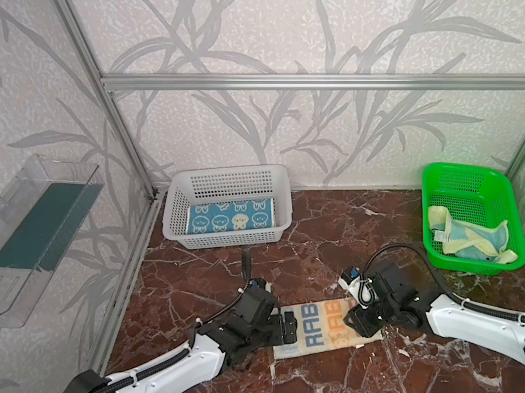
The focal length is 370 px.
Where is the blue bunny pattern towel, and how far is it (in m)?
(240, 215), 1.146 m
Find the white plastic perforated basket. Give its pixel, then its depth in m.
(250, 205), 1.171 m
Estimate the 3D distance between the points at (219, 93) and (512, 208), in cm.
89.1
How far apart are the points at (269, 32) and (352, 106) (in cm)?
30.1
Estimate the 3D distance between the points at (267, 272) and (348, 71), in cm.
58.8
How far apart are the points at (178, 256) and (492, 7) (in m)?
1.027
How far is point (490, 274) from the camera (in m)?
1.026
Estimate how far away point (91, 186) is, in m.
0.751
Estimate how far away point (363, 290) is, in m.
0.796
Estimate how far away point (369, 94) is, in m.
1.023
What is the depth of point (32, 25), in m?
0.757
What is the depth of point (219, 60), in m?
0.945
